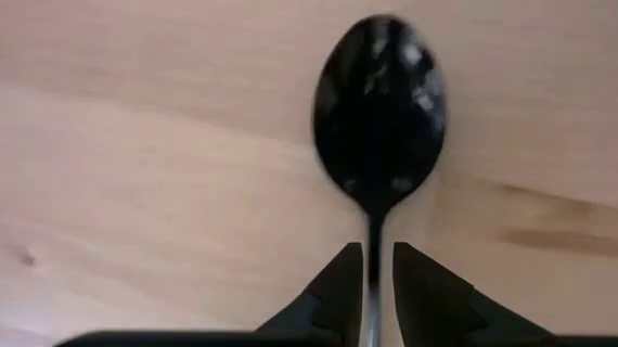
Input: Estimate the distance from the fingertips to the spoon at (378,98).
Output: 4.7 centimeters
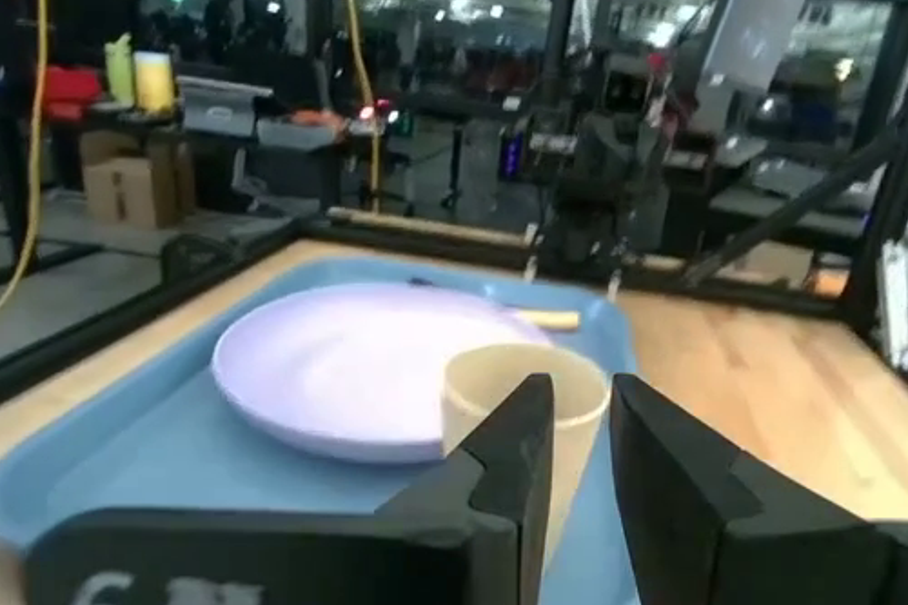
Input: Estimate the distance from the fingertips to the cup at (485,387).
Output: 21.3 centimeters
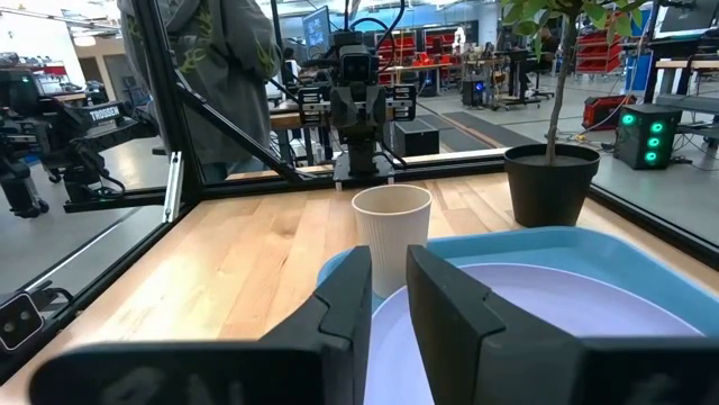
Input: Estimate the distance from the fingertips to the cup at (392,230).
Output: 23.0 centimeters
